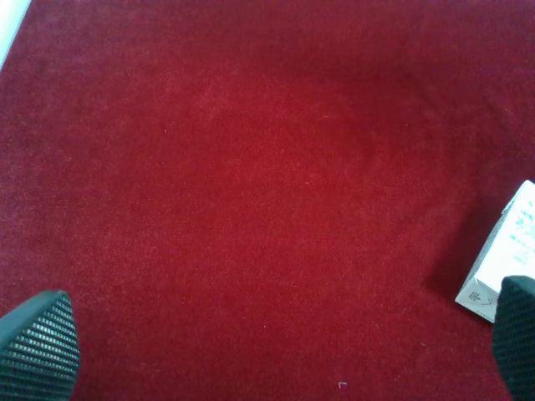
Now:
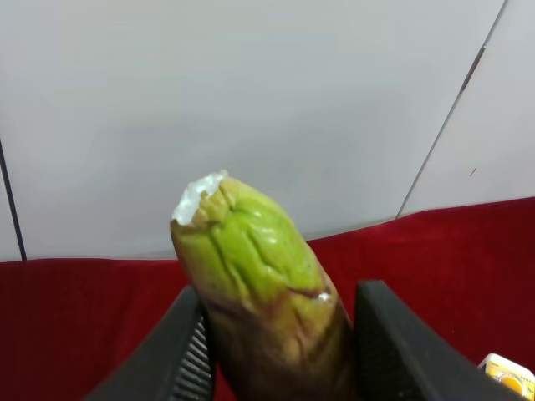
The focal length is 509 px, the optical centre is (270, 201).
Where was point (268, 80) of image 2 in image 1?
out of view
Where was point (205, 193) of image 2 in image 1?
out of view
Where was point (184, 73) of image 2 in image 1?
out of view
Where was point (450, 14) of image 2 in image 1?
out of view
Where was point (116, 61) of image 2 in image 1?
out of view
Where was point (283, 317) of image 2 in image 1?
out of view
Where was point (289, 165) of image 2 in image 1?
out of view
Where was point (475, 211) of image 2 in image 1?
out of view
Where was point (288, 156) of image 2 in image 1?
out of view
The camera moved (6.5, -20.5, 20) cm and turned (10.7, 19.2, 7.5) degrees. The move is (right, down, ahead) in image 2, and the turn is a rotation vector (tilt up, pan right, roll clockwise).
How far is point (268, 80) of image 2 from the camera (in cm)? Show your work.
In image 1: out of view, so can't triangulate
Estimated depth: about 40.3 cm
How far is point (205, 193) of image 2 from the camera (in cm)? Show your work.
In image 1: out of view, so can't triangulate
Estimated depth: about 10.2 cm
